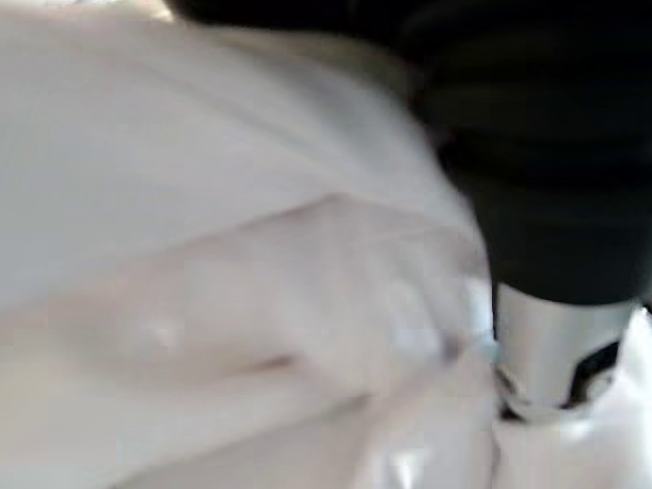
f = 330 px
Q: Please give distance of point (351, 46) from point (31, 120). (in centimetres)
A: 6.2 centimetres
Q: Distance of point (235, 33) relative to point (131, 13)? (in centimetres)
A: 1.8 centimetres
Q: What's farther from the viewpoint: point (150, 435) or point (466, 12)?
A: Point (150, 435)
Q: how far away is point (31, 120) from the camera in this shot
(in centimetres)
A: 6.5 centimetres
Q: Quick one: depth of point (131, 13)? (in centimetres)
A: 6.3 centimetres
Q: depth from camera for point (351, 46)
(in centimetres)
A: 6.7 centimetres
